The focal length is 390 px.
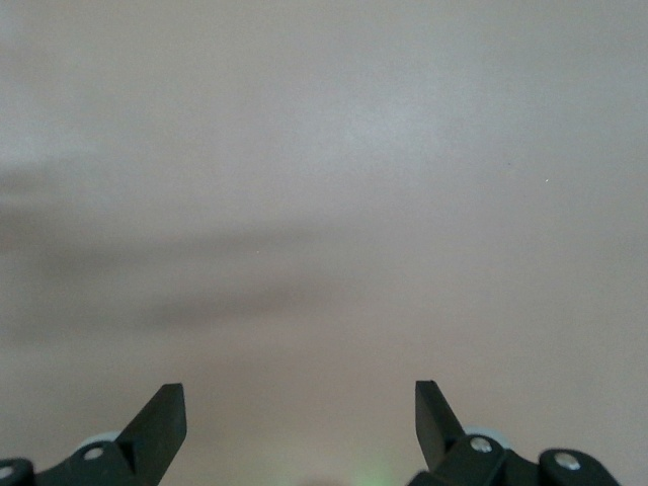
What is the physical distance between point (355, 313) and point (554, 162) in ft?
1.271

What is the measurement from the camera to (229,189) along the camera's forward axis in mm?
607

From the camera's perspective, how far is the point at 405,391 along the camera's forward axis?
674mm

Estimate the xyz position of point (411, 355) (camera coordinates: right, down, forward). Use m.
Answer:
(0.143, 0.188, 0.660)

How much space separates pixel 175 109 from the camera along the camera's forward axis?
58.4 cm

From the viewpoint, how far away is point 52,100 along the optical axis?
0.582 meters

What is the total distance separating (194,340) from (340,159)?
0.385 m

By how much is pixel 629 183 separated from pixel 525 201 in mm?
160

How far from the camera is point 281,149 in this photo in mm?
595

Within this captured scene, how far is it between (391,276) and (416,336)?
0.113m

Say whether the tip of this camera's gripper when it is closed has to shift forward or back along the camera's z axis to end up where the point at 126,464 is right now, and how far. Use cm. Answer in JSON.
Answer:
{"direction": "back", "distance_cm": 5.9}

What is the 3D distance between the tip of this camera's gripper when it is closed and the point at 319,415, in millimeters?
573

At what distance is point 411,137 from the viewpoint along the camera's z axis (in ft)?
1.936

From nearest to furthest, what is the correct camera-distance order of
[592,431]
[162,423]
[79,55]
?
[162,423]
[79,55]
[592,431]

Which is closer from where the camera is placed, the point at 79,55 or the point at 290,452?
the point at 79,55

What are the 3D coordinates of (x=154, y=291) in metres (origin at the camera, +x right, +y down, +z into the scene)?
(-0.283, 0.076, 0.641)

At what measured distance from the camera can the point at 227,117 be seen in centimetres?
58.6

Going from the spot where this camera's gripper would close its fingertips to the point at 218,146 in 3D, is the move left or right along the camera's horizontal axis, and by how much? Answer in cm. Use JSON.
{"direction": "left", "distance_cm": 15.4}

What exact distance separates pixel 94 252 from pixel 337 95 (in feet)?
1.503

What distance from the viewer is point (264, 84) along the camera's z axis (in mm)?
576

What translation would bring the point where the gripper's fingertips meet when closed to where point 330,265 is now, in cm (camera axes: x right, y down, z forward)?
(1.7, -2.6, 46.6)

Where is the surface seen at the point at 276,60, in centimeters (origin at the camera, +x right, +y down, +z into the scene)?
(-7.3, -26.9, 57.0)

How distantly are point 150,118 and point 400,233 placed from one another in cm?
42.0

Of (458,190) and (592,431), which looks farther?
(592,431)

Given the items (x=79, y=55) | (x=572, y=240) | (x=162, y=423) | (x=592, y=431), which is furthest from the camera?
(x=592, y=431)

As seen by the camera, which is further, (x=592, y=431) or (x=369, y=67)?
(x=592, y=431)

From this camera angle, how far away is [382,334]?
65.3 centimetres
